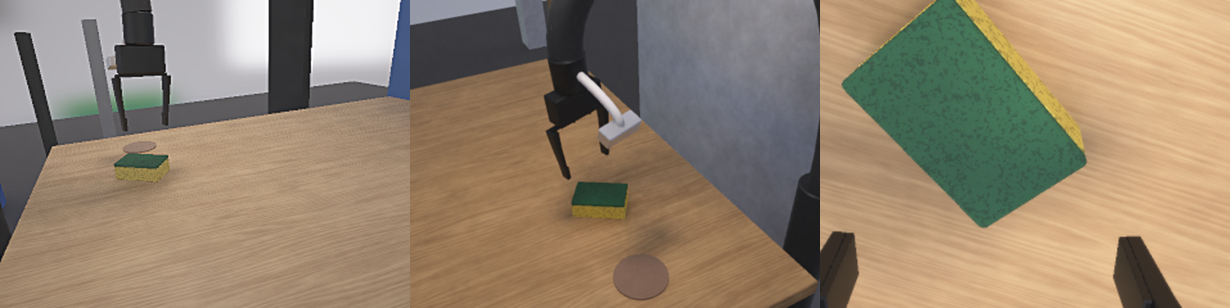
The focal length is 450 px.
Estimate the camera's range to the sponge at x=968, y=109.
203 mm
Give me the depth of pixel x=894, y=19.
218 mm
Tell me which of pixel x=925, y=100 and pixel x=1177, y=190 sits nearer to the lens.
Pixel x=925, y=100
Need depth of pixel x=865, y=154 from the camera.
258 mm
Please tell me the depth of pixel x=998, y=47 as seen from the camera.
197 mm
Say how far the sponge at x=968, y=109 is from pixel x=1177, y=190.
134 mm
how far pixel x=925, y=100 from pixel x=998, y=47
40 mm
What is the distance between pixel x=865, y=154 and pixel x=894, y=19, measured point to point?
83 mm
